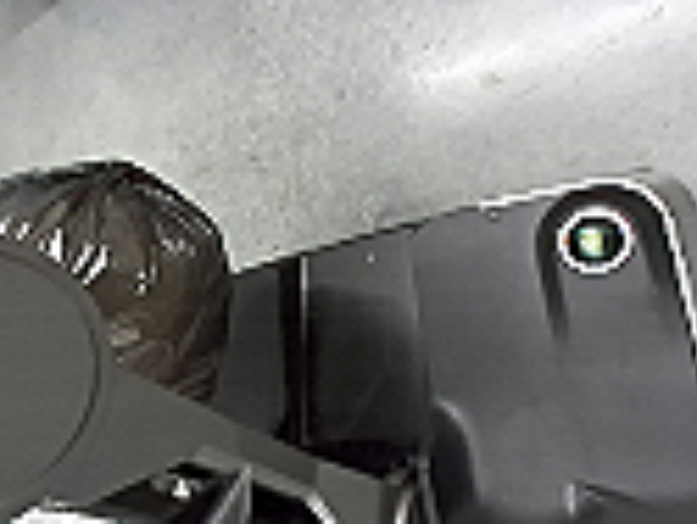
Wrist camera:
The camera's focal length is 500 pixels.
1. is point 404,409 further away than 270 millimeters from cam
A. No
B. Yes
B
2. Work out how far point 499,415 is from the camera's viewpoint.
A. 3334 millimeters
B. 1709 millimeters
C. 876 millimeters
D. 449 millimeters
D
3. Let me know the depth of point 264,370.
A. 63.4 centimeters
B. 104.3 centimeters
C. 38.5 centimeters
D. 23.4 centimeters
A
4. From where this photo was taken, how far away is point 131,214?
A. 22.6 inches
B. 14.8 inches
B
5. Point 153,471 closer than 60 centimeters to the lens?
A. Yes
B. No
A
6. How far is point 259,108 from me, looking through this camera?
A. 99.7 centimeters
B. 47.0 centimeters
A
